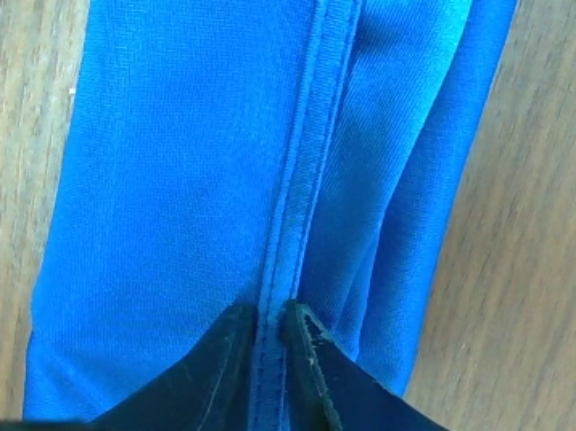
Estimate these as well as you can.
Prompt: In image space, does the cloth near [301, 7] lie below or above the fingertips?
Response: Above

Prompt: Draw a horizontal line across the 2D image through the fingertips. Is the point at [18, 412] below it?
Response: Yes

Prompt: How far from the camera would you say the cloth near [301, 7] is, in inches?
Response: About 4.9 in

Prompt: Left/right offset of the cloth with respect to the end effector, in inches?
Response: Right by 0.3 in

